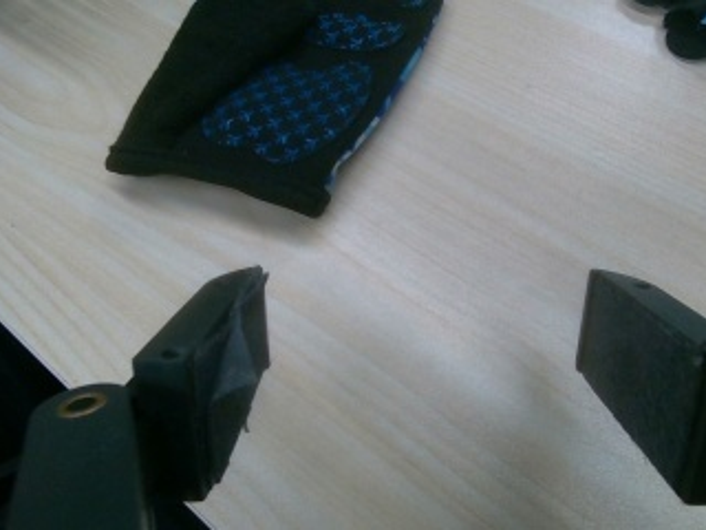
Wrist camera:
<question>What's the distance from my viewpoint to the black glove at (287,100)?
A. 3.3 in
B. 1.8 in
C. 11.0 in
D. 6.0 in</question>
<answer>D.</answer>
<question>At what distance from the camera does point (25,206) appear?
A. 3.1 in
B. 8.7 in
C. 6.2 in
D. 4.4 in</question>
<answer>C.</answer>
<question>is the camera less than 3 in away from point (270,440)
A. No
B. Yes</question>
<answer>A.</answer>
